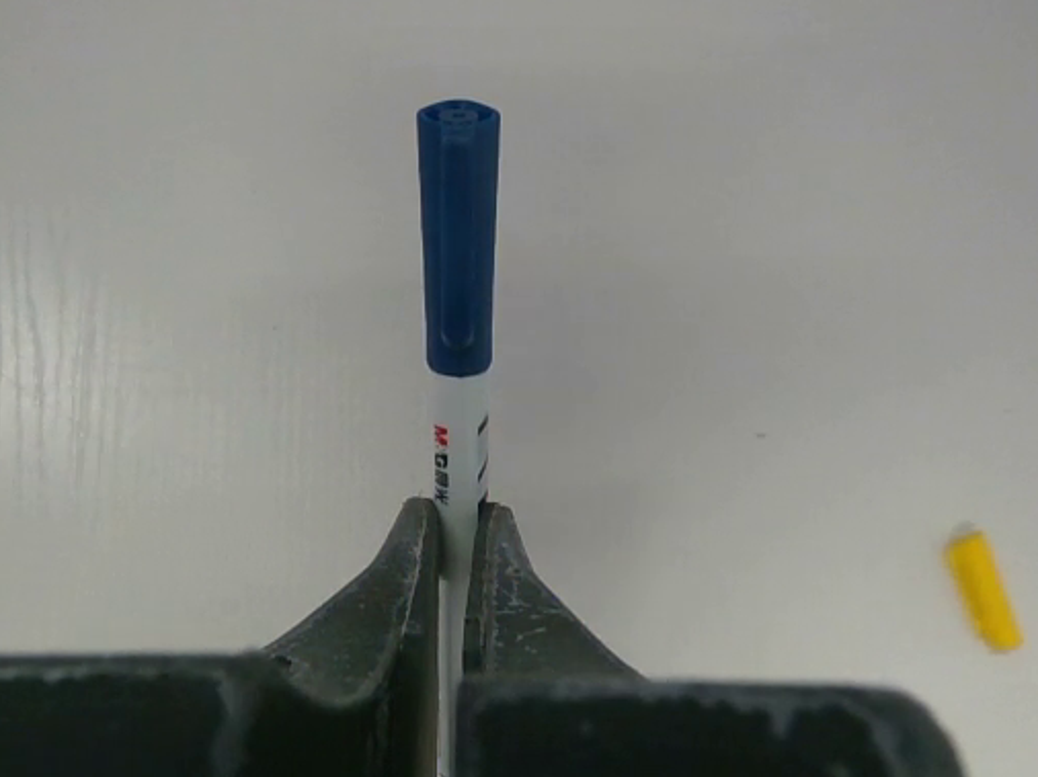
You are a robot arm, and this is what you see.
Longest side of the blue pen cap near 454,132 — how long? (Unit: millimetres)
41 mm.
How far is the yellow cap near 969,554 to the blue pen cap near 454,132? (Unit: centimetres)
26.6 cm.
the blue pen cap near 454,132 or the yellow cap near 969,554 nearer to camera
The blue pen cap.
